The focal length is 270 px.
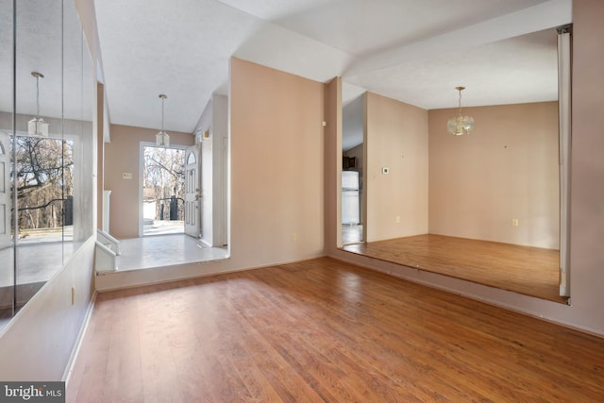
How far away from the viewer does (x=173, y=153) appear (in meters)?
8.70

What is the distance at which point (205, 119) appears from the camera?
5.47 m

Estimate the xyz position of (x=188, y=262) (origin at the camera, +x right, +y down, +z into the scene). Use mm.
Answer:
(-1459, 787, 3473)

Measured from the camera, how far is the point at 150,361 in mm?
1735

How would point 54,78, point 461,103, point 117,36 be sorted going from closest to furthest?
point 54,78 → point 117,36 → point 461,103

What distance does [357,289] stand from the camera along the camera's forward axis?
10.1 ft

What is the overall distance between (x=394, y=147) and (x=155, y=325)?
4.99 metres

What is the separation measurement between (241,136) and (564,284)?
3.79 m

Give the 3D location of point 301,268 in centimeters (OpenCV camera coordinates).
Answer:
(-1, 97, 393)

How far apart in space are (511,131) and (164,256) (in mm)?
6379

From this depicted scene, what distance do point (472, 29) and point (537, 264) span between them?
306 centimetres

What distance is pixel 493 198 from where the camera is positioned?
5.27 meters

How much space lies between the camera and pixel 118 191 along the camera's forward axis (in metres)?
6.11

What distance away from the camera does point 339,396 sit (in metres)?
1.43

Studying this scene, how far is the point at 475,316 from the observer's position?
2.38 metres

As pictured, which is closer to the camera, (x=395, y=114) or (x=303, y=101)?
(x=303, y=101)

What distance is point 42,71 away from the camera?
1222 mm

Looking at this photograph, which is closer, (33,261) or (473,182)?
(33,261)

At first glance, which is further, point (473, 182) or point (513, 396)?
point (473, 182)

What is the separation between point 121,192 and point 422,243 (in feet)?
21.3

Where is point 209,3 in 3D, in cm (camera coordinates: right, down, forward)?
(-96, -206, 282)

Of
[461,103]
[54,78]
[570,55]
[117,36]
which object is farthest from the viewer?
[461,103]

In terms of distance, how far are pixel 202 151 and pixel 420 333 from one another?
5.07m
